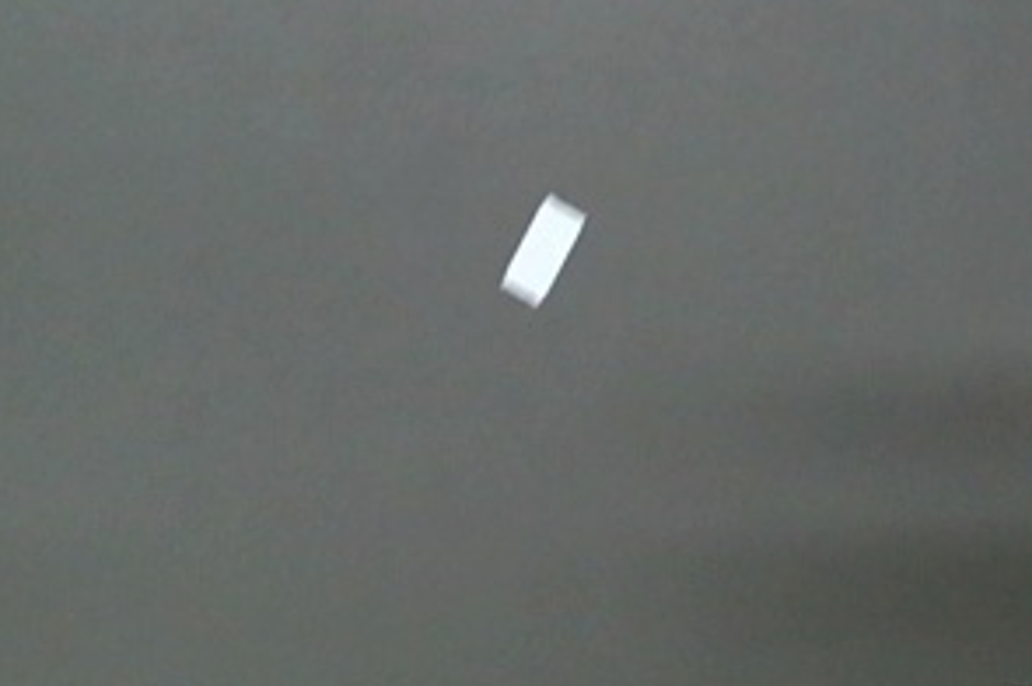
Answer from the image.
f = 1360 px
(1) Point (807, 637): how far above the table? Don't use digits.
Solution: zero centimetres
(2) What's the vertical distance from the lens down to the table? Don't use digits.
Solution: fifty-one centimetres
